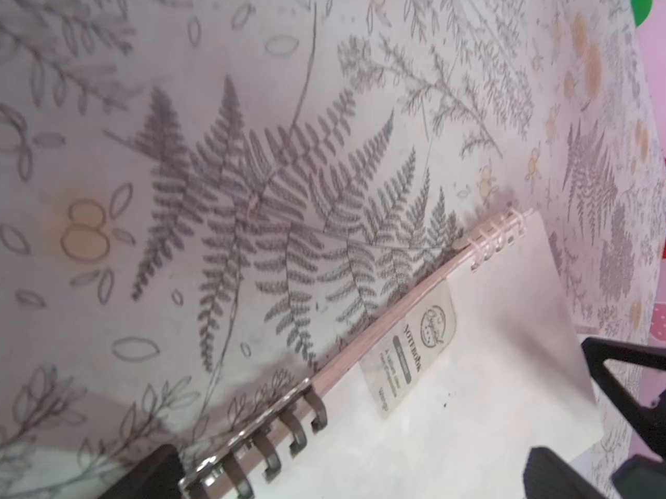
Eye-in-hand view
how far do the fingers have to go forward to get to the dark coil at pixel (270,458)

Approx. 0.011m

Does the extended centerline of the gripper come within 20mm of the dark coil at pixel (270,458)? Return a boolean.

False

